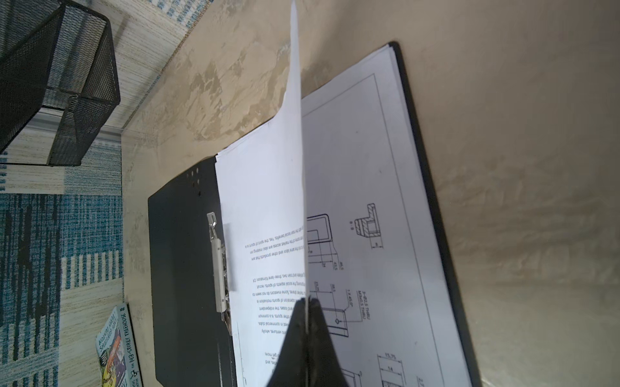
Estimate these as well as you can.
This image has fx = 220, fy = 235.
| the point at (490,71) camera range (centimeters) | 11.6 |
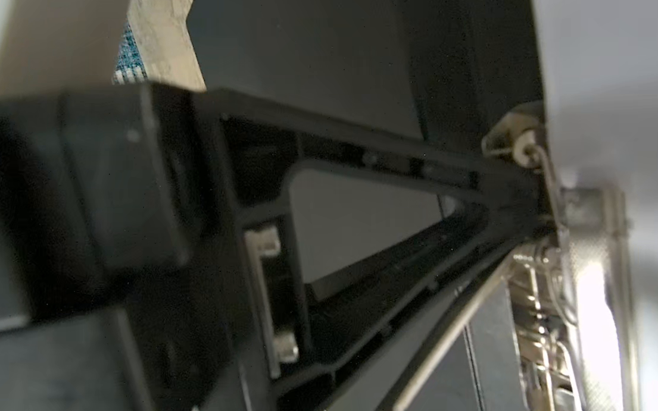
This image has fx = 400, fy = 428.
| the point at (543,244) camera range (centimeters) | 10.5 |
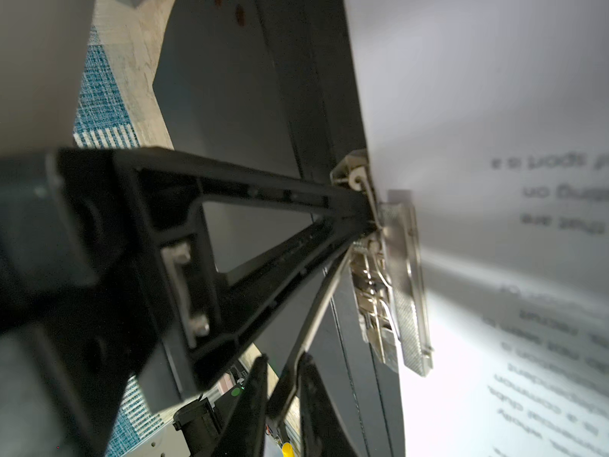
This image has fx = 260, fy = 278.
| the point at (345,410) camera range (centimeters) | 19.8 |
